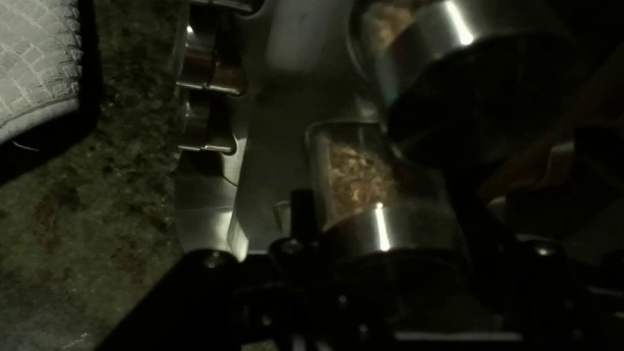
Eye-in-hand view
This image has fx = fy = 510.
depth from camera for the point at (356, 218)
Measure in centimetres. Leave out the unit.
13.5
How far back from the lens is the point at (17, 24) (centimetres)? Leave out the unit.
35.3
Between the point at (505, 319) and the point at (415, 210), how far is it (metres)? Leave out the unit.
0.033
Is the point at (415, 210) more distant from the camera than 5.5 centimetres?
yes
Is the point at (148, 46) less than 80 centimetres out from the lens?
yes
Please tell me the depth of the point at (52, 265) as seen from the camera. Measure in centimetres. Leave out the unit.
30.8
